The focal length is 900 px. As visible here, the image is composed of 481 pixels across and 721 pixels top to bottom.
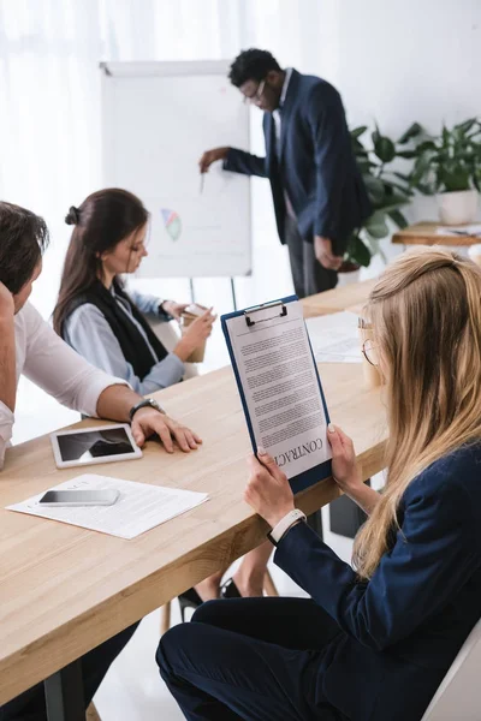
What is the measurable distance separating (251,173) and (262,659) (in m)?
2.86

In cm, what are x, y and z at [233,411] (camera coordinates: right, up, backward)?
(-1, -10, -185)

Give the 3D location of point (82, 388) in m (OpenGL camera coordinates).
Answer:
(-0.34, -0.06, -1.92)

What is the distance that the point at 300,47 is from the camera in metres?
4.95

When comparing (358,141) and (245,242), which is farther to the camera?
(358,141)

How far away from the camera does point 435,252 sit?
3.99ft

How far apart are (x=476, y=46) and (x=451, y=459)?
150 inches

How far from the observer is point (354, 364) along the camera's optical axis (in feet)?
7.00

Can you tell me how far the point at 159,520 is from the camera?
4.38 ft

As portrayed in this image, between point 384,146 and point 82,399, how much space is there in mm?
3095

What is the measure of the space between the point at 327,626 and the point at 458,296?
0.62 meters

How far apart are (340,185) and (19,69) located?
1505 millimetres

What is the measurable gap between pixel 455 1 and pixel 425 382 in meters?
3.80

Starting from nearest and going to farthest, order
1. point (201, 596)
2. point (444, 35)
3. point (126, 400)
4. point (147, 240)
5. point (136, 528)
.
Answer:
point (136, 528), point (126, 400), point (201, 596), point (147, 240), point (444, 35)

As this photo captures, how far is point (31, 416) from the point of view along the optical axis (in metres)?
4.30

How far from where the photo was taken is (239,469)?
1537mm

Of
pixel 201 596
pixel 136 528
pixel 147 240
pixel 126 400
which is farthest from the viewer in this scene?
pixel 147 240

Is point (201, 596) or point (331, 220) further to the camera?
point (331, 220)

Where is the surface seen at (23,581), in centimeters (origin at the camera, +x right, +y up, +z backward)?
(-28, -29, -118)

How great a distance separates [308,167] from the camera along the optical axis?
4.03 meters

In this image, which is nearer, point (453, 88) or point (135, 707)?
point (135, 707)

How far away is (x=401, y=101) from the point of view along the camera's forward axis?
472cm

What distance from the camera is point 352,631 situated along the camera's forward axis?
1.18 m
